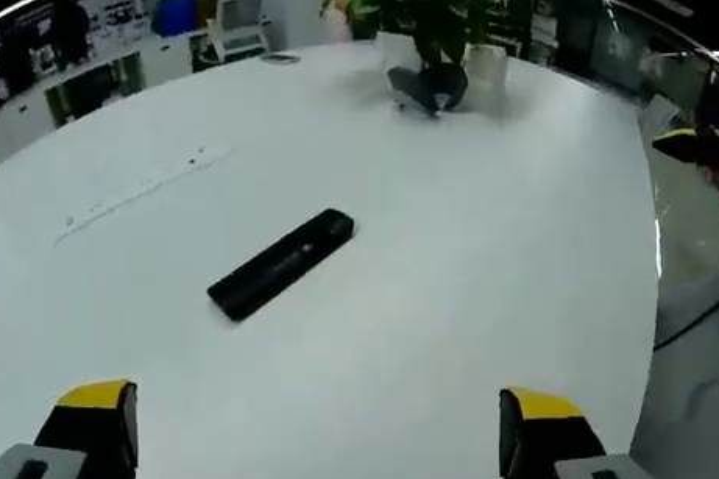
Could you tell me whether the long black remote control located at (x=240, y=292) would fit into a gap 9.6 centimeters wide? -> Yes
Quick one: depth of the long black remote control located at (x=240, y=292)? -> Estimated at 26.3 centimeters.
